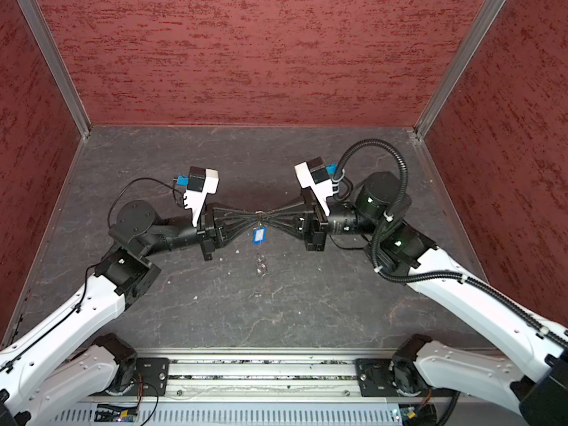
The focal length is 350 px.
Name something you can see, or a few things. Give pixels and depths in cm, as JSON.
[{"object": "white slotted cable duct", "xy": [160, 417], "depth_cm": 71.5}, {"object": "aluminium mounting rail", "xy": [197, 376], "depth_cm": 77.1}]
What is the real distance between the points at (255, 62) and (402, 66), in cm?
44.9
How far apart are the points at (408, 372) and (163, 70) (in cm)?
97.1
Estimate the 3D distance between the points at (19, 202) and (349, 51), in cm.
99.8
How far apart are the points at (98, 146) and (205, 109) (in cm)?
38.4
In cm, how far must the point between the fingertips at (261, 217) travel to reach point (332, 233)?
12.2
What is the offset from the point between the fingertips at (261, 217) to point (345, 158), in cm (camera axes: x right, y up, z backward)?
11.9, 10.0, 8.7
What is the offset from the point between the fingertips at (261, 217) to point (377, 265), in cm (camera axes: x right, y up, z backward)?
17.7, -6.6, 6.0
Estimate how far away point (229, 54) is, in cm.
103.8
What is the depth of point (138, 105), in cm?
120.6
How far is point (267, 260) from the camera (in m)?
0.931
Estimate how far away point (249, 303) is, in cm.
86.3
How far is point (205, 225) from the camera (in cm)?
55.7
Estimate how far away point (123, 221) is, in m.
0.523
